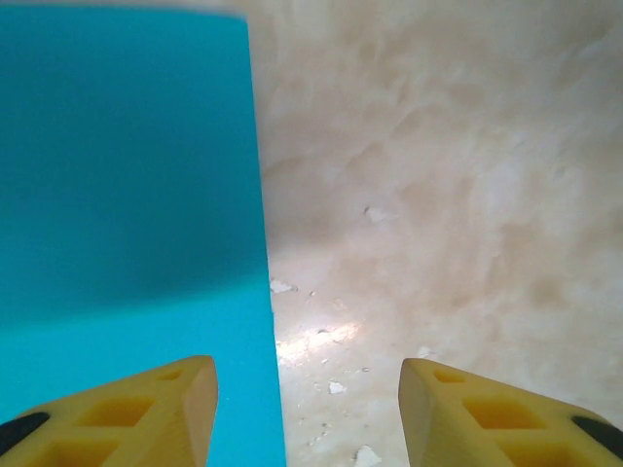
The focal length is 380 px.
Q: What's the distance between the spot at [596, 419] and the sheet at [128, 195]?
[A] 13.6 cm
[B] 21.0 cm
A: A
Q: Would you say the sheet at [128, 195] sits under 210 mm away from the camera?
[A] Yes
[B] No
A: A
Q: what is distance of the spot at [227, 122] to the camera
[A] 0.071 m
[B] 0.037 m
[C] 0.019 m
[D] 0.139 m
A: D
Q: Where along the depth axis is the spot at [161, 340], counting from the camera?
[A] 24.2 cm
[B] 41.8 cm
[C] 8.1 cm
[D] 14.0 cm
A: D
